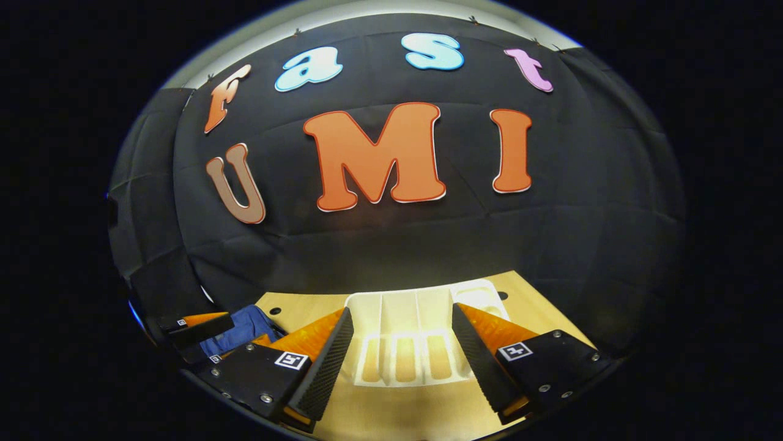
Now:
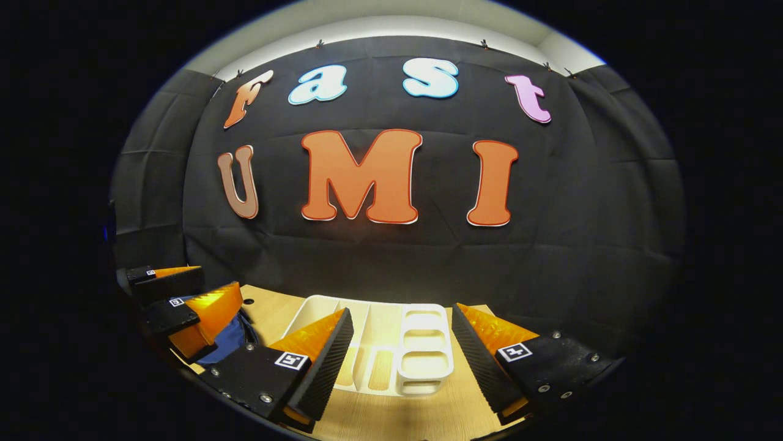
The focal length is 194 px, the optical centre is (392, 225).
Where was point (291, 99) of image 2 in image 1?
[279, 87]
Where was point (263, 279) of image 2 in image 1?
[285, 283]
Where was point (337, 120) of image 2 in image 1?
[340, 100]
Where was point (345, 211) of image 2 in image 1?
[368, 196]
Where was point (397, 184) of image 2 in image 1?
[420, 160]
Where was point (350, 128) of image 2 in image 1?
[357, 107]
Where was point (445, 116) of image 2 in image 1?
[456, 87]
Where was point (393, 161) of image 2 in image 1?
[412, 135]
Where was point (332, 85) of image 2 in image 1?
[325, 66]
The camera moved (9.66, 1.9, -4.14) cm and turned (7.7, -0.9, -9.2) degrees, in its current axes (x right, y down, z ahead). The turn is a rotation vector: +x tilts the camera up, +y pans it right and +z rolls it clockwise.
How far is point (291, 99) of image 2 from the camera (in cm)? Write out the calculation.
Match in image 1: (279, 87)
Lens distortion: too large to triangulate
Estimated depth ≈ 51.2 cm
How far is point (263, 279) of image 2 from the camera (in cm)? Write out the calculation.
Match in image 1: (285, 283)
Lens distortion: too large to triangulate
Estimated depth ≈ 71.2 cm
